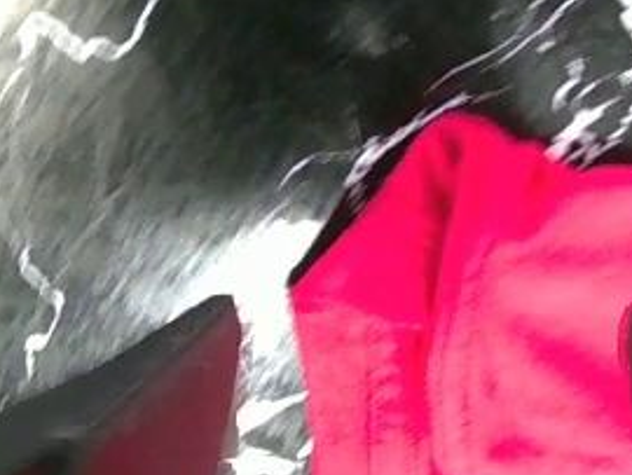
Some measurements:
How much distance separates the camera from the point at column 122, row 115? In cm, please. Approx. 16.9 centimetres
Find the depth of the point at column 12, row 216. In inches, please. Approx. 6.9 inches
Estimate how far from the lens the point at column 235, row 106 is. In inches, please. Approx. 6.7 inches
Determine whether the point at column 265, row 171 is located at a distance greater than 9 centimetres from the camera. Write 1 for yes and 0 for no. 1
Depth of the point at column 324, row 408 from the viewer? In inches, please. Approx. 7.6 inches
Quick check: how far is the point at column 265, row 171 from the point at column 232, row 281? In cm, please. Approx. 2.4 centimetres
